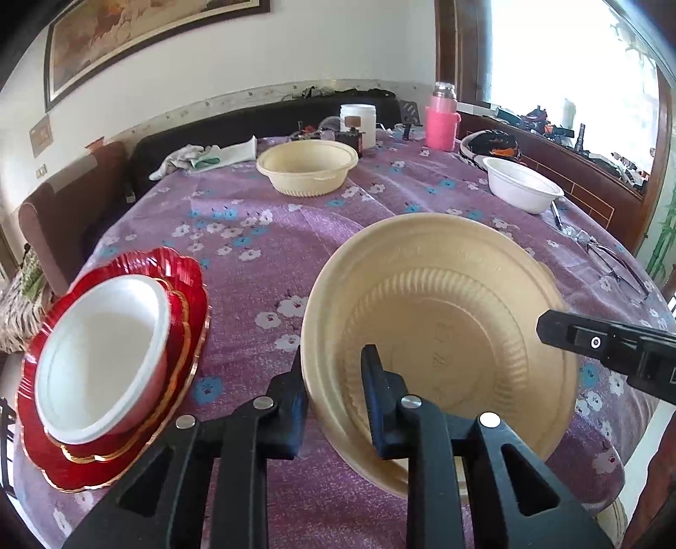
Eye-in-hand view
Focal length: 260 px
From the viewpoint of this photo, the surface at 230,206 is 12.6 in away.
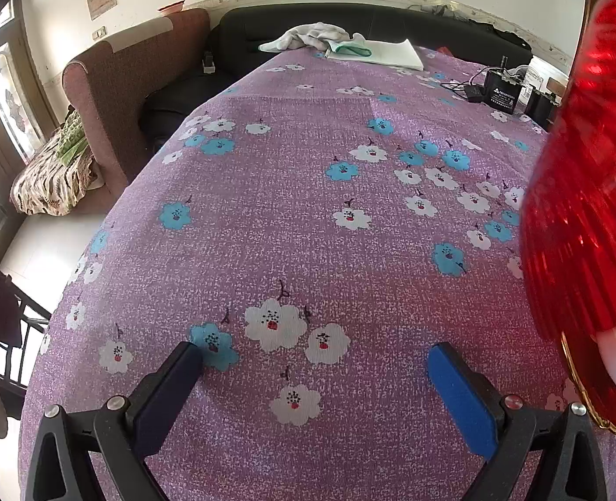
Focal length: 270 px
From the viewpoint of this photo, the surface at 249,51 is 44.4 in away.
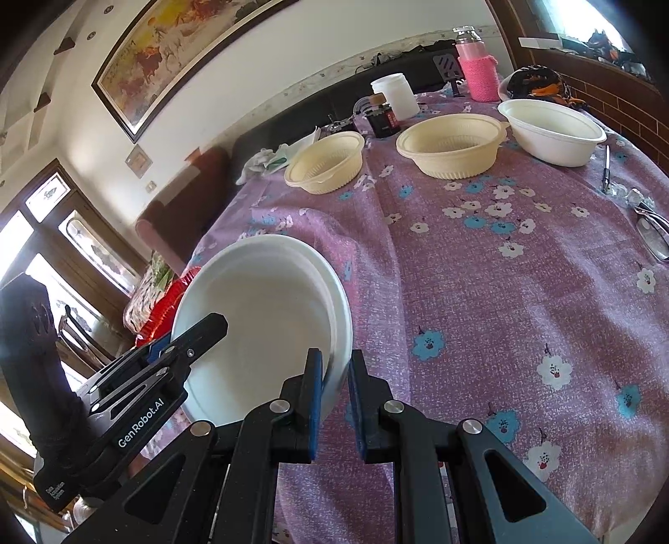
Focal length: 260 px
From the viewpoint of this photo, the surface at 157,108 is 56.1 in away.
